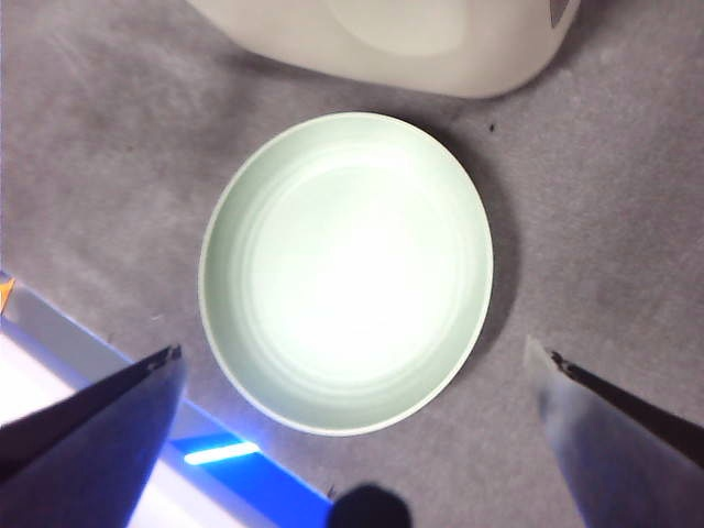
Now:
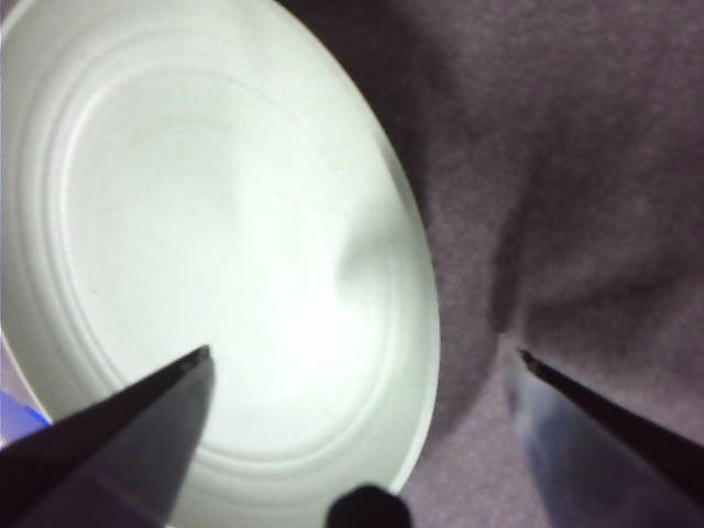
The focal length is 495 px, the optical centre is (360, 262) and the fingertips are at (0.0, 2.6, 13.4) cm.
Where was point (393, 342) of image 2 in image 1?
[455, 313]
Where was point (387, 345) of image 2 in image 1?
[451, 315]
